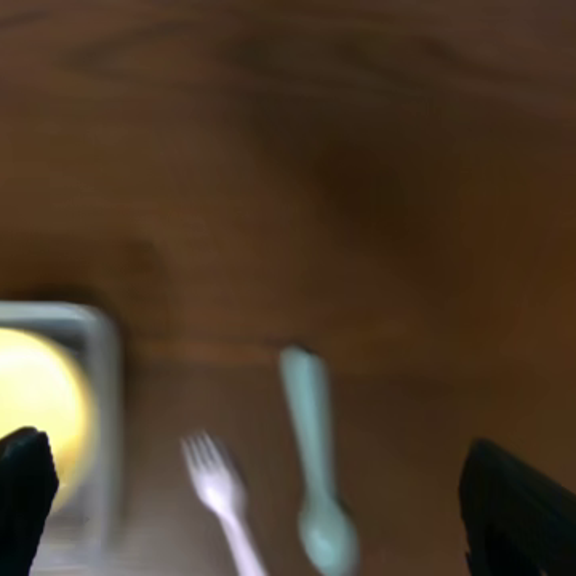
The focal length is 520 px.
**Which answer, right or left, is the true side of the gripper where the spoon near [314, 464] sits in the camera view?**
right

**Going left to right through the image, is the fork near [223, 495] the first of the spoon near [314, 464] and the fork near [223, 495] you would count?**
yes

